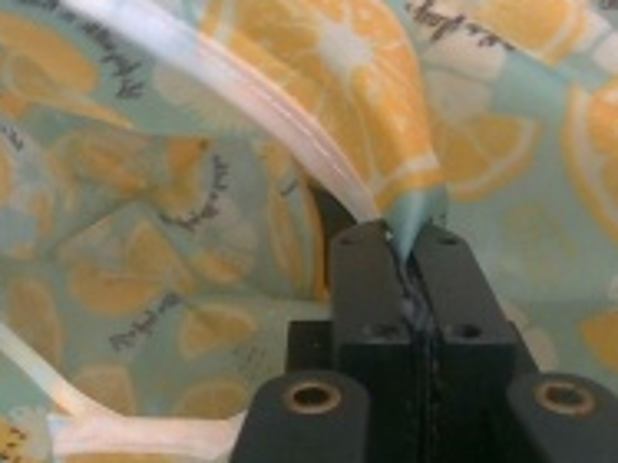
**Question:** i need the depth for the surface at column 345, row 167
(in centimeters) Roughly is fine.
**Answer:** 13 centimeters.

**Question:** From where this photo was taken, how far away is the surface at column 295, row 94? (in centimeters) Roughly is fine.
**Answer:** 14 centimeters.

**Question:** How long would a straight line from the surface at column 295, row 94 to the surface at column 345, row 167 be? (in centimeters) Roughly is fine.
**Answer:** 2 centimeters.

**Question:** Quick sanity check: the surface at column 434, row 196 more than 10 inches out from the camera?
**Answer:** No.

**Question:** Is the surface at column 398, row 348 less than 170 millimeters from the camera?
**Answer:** Yes.

